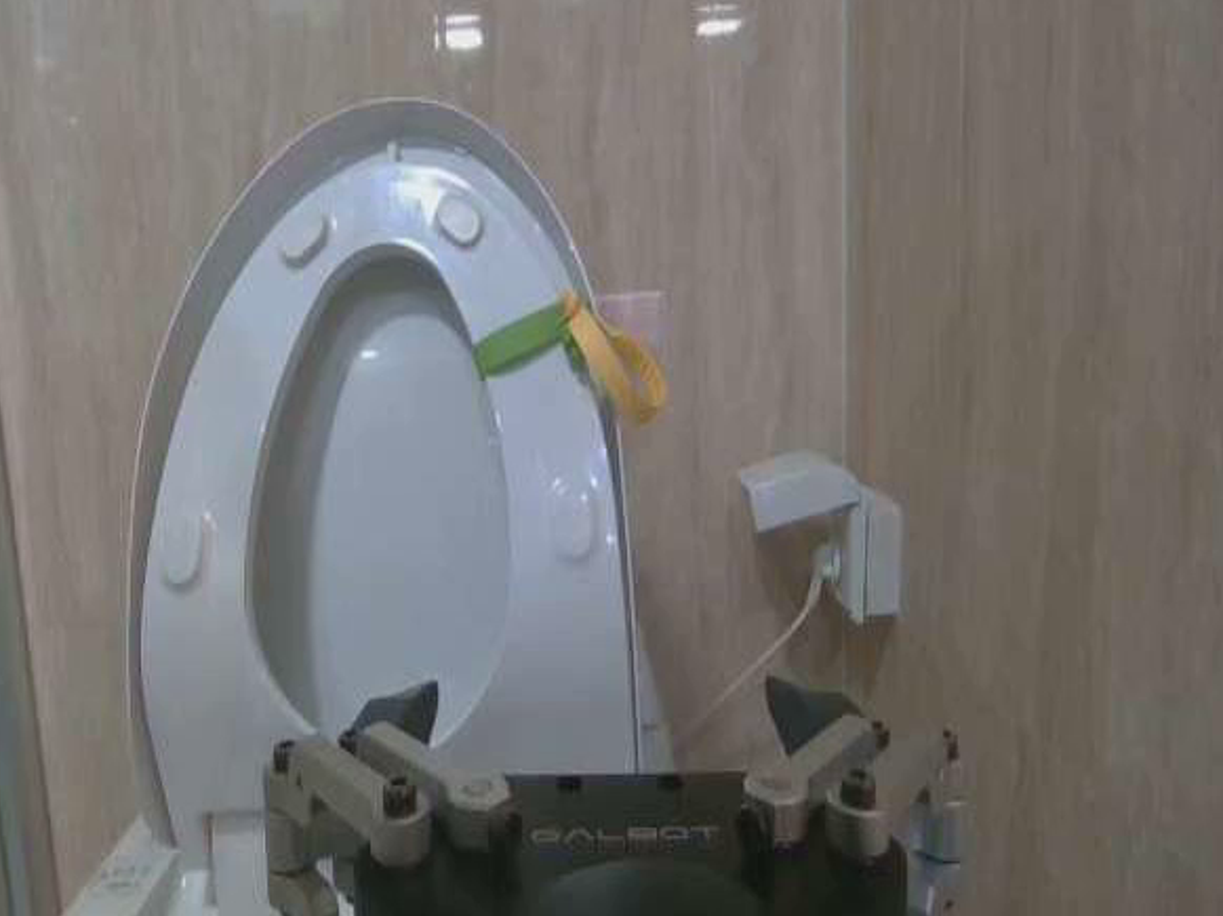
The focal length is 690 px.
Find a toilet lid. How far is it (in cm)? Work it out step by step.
Pixel: (369, 519)
Endpoints: (136, 488), (614, 441)
Apparent size = √((614 − 136)² + (488 − 441)²) = 480 px
Real size ≈ 38.4 cm
Depth = focal length × real size / apparent size = 690 × 38.4 / 480 = 55.2 cm
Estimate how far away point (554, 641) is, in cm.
49.6
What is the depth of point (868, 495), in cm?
72.1
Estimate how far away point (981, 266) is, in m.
0.563
